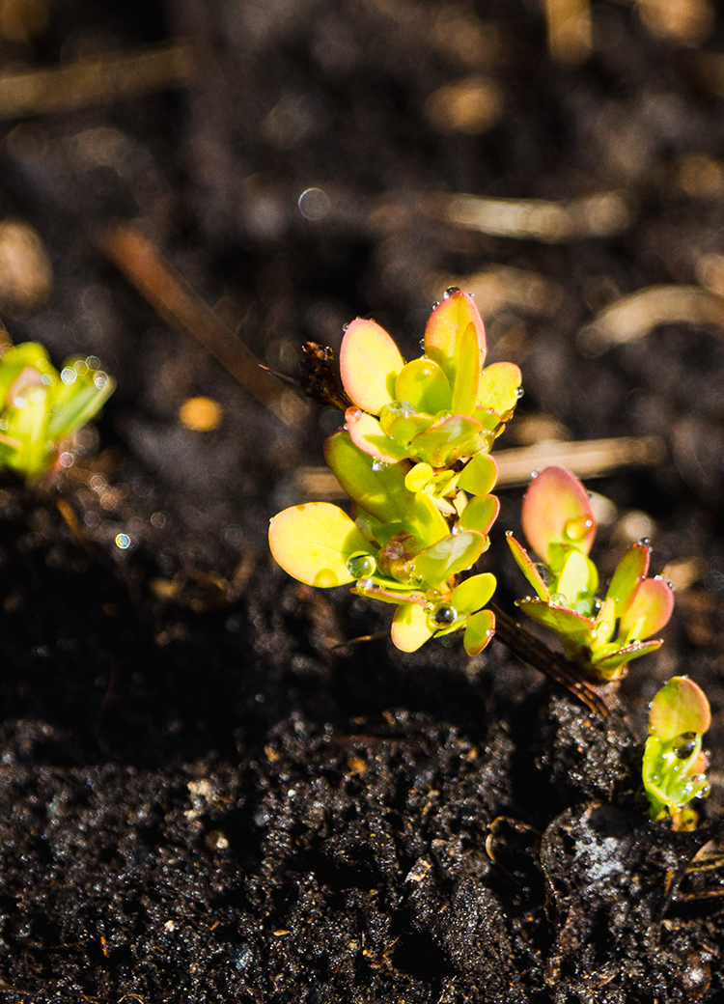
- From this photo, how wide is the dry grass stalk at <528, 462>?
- 4 millimetres
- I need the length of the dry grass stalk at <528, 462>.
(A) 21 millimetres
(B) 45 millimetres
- B
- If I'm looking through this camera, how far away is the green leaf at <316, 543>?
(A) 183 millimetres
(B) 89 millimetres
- B
